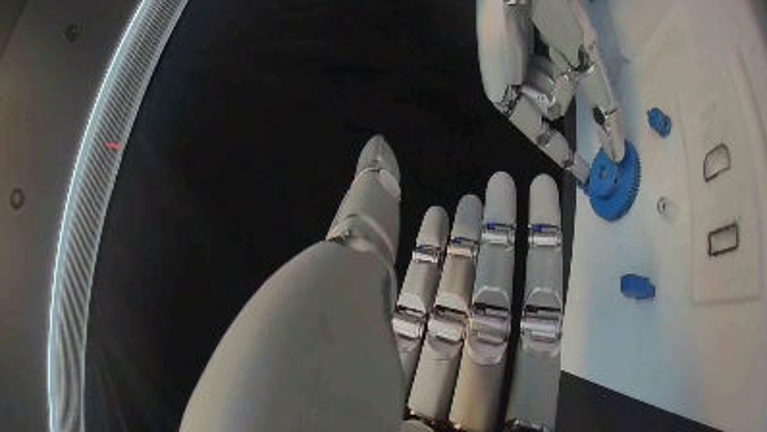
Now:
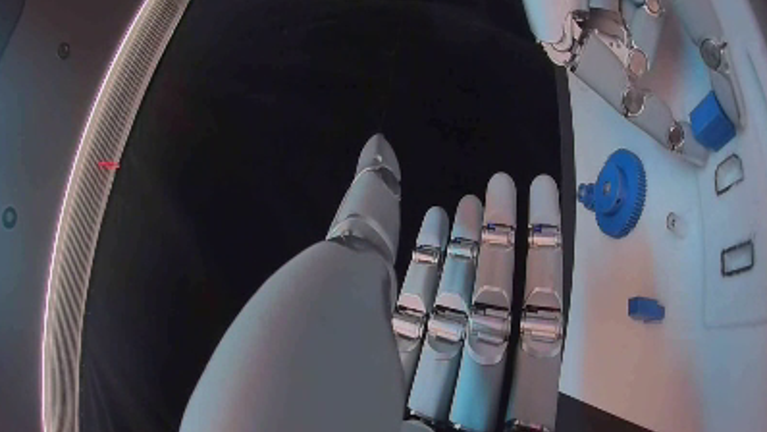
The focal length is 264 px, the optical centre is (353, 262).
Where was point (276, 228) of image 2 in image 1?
[284, 208]
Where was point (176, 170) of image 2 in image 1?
[184, 151]
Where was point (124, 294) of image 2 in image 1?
[131, 272]
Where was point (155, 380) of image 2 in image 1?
[161, 357]
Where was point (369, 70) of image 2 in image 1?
[377, 56]
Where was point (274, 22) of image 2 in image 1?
[283, 6]
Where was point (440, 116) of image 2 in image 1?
[447, 104]
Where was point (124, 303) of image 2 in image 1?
[131, 282]
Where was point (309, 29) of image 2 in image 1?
[318, 14]
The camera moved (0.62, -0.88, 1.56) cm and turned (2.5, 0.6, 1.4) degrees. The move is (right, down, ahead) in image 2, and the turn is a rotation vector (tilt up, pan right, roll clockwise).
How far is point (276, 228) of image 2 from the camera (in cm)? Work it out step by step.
Match in image 1: (284, 208)
Lens distortion: too large to triangulate
Depth ≈ 59.3 cm
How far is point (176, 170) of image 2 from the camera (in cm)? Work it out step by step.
Match in image 1: (184, 151)
Lens distortion: too large to triangulate
Depth ≈ 77.4 cm
